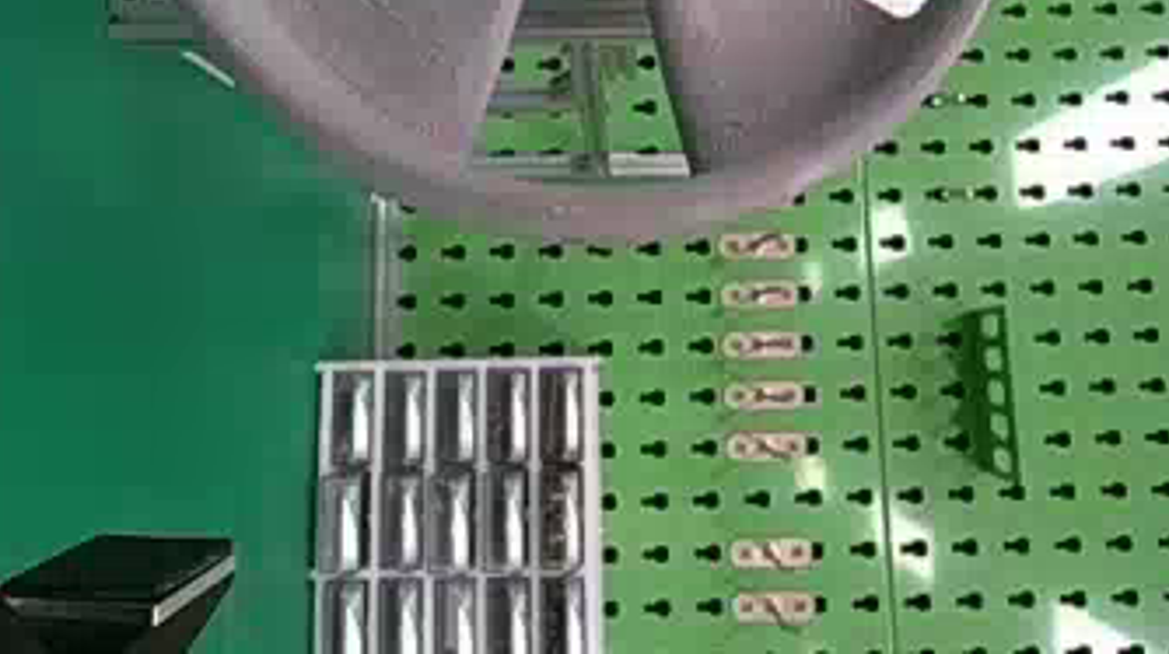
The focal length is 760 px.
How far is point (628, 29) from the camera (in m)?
0.37
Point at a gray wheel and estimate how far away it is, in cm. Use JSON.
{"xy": [362, 36], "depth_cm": 23.9}
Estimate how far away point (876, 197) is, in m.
0.78
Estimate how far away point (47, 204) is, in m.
0.33
